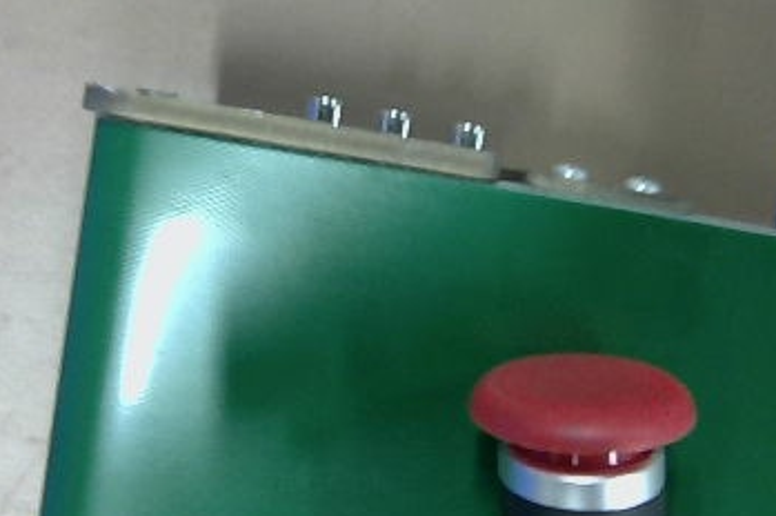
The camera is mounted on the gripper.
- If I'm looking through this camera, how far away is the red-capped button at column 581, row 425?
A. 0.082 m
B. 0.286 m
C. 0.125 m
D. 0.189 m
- D.
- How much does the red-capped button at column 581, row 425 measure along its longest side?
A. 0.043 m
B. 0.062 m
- A.
